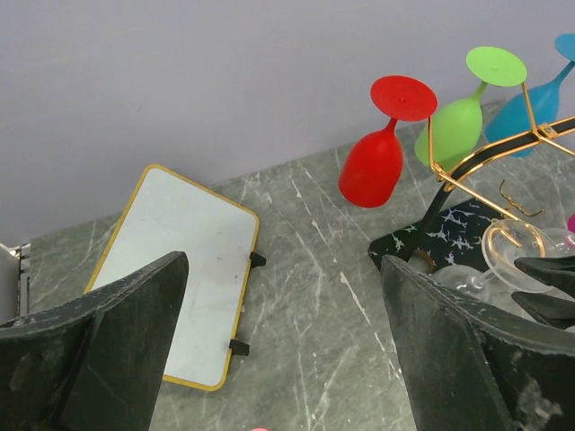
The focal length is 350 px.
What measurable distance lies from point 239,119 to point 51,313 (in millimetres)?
568

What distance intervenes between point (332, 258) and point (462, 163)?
291 millimetres

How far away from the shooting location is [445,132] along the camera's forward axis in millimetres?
515

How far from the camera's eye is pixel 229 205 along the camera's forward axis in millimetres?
615

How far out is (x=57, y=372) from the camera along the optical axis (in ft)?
0.213

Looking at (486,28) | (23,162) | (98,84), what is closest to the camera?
(98,84)

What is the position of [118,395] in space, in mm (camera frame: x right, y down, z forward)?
(-43, 45, 89)

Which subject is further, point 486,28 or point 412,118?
point 486,28

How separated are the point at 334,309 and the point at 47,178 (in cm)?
50.9

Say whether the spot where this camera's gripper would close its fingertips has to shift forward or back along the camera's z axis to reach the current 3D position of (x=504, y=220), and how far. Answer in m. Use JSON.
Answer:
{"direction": "forward", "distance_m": 0.175}

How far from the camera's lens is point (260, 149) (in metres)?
0.693

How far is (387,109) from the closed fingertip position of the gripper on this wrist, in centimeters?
28.8

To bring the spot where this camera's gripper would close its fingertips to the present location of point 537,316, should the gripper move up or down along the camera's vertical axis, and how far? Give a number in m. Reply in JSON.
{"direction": "down", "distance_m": 0.055}

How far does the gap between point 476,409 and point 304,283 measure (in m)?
0.524

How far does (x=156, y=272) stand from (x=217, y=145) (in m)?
0.555

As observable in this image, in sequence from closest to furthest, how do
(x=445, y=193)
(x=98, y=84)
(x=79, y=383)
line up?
(x=79, y=383) < (x=445, y=193) < (x=98, y=84)

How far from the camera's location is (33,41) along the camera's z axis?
1.349 feet

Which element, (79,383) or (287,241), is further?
(287,241)

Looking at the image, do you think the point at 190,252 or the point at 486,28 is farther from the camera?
the point at 486,28

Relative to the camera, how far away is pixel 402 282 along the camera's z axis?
0.123m

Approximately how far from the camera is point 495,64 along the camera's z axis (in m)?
0.441

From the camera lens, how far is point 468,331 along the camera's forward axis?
0.079 meters

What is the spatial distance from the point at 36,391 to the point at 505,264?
1.115 feet

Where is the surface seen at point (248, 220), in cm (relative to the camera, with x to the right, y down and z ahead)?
(-6.8, 0.5, 62.5)

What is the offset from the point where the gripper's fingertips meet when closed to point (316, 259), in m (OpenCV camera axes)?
(0.052, 0.055, 0.470)

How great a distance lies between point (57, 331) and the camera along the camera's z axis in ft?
0.222

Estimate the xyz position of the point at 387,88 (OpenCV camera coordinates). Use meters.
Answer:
(0.115, -0.148, 0.400)
